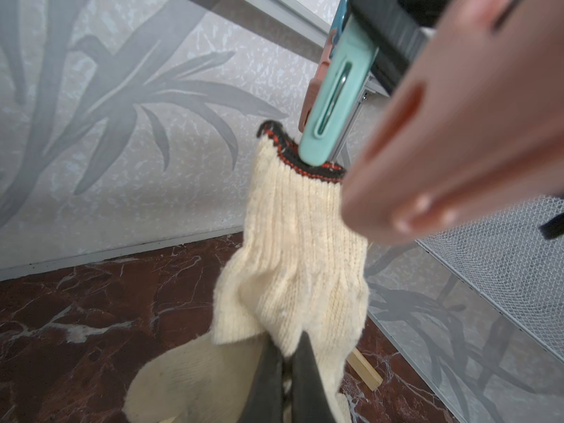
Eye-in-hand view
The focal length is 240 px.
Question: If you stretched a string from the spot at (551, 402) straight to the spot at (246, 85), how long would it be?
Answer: Somewhere around 67.3 cm.

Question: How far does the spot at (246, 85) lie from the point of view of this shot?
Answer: Approximately 39.1 cm.

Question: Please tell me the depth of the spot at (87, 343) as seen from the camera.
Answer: I'd say 28.8 cm.

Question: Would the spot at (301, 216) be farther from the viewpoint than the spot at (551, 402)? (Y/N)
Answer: N.

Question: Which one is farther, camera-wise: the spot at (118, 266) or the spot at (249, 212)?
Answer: The spot at (118, 266), I'd say.

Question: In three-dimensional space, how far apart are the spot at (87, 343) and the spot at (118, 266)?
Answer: Roughly 11.0 cm.

